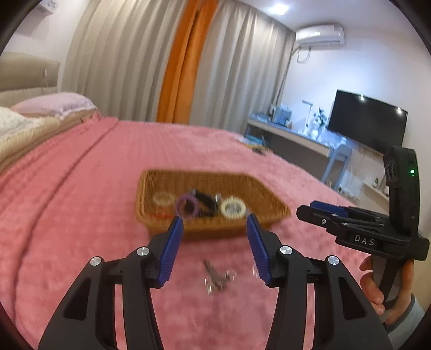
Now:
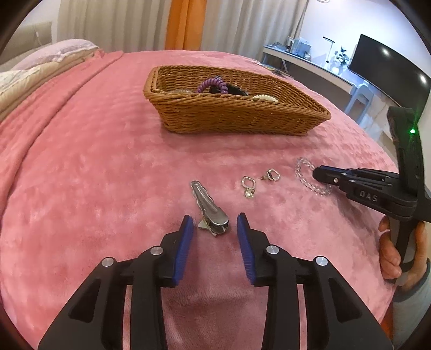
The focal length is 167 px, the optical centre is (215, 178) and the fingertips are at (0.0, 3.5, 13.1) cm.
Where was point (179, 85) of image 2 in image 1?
[163, 188]
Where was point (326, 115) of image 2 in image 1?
[284, 215]
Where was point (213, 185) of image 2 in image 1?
[185, 286]
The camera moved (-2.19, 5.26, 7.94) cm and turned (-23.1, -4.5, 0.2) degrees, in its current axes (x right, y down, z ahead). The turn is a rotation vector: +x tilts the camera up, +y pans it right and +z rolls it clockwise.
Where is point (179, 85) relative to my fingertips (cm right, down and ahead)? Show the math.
In image 1: (163, 188)
Lens distortion: too large to triangulate
Depth ~ 27.9 cm
Right of the camera ~ -6.9 cm
Down from the camera ~ -17.9 cm
From the fingertips = (right, down, depth) - fingertips = (-6.9, -17.9, 27.9) - (0.0, 3.5, 13.1) = (-6.9, -21.4, 14.8) cm
Between the fingers? no
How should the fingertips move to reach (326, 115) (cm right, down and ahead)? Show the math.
In image 1: (284, 215)
Lens distortion: too large to triangulate
Depth ~ 20.8 cm
Right of the camera ~ 17.6 cm
Down from the camera ~ -10.1 cm
From the fingertips = (right, down, depth) - fingertips = (17.6, -10.1, 20.8) - (0.0, 3.5, 13.1) = (17.6, -13.6, 7.7) cm
Between the fingers? no
